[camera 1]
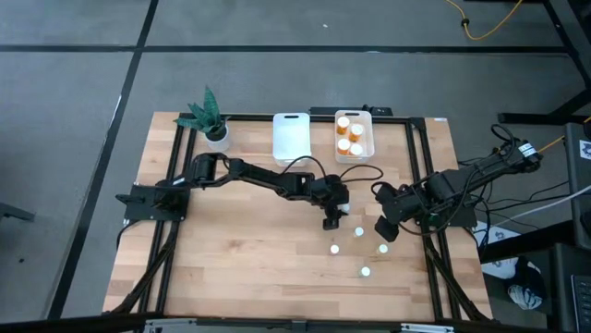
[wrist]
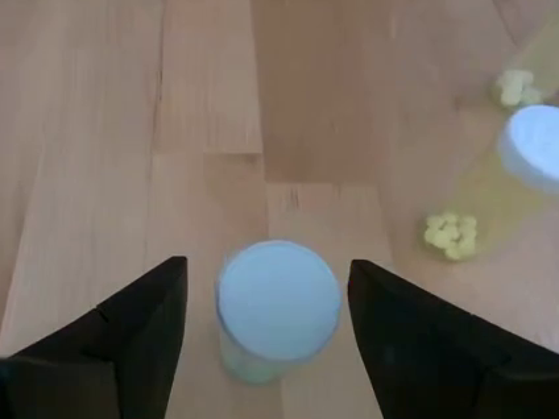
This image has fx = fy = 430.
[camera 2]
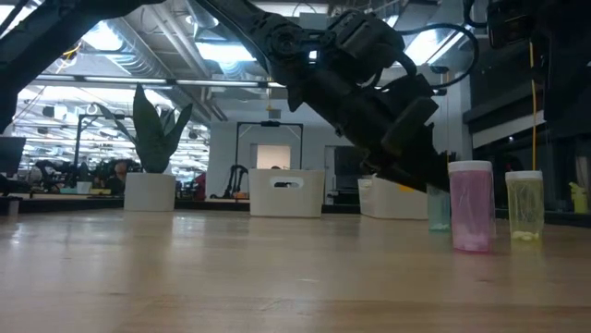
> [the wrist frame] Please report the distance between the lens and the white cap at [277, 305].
9 centimetres
